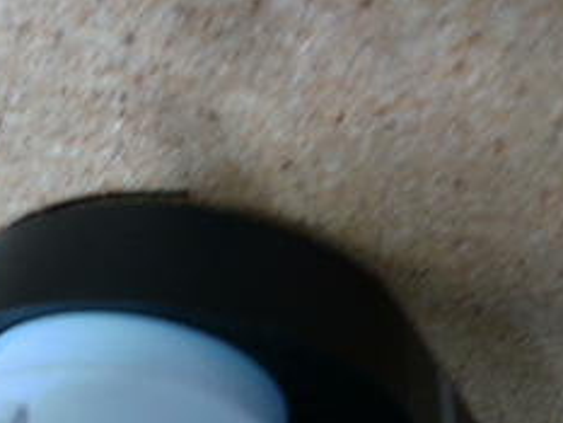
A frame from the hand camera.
what depth is the spot at x=22, y=201 at
No need to be exact. Tell me briefly.
I'd estimate 159 millimeters.
Check whether the distance from the camera to the spot at x=44, y=13 is below 51 millimeters.
No
Check whether the distance from the camera to the spot at x=148, y=356 exceeds 90 millimeters.
Yes
Range to the spot at x=303, y=209? No need to be exact. Tell me briefly.
Around 153 millimeters.
how far the spot at x=44, y=13 from the spot at x=303, y=209
No need to be exact. Tell me briefly.
About 61 millimeters.
Kindly provide the distance between the spot at x=489, y=262 and the spot at x=486, y=421. No need to be exact. Tell me briefly.
approx 68 millimeters
